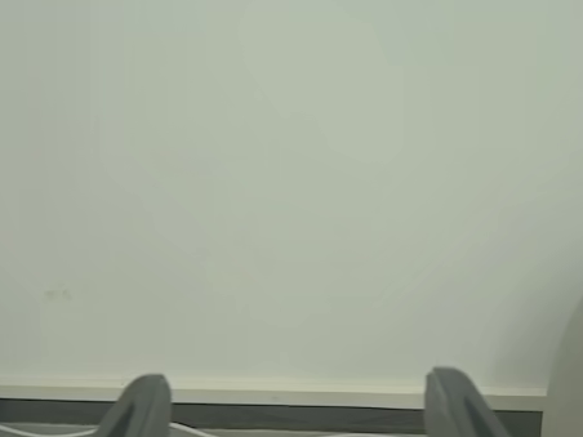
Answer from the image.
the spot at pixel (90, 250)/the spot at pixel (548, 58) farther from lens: the spot at pixel (90, 250)
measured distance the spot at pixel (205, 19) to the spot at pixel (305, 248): 9.6 inches
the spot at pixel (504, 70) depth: 23.2 inches
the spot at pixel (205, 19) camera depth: 24.4 inches
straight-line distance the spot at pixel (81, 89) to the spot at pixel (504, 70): 15.9 inches
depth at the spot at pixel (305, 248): 27.6 inches
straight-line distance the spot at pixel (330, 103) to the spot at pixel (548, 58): 7.6 inches
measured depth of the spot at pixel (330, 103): 24.8 inches
